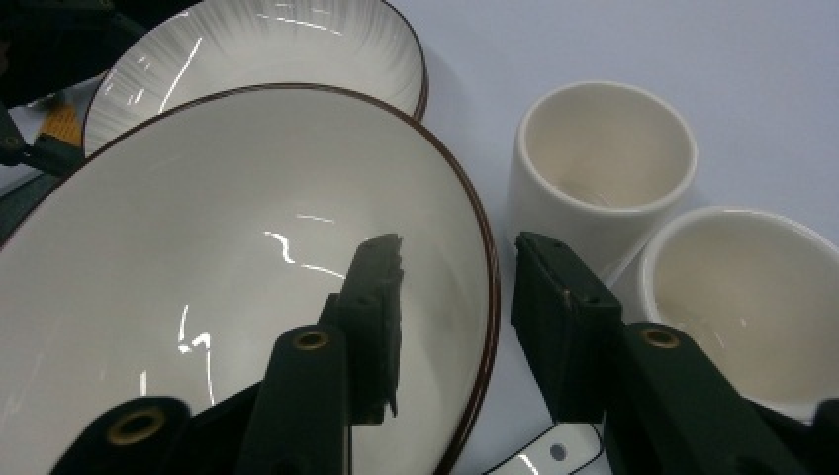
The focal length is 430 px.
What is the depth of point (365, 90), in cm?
25.5
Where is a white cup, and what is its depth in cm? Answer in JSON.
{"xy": [604, 153], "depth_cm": 18.8}
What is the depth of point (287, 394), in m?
0.06
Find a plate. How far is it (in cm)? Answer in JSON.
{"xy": [240, 44], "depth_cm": 27.2}
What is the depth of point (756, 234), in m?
0.14
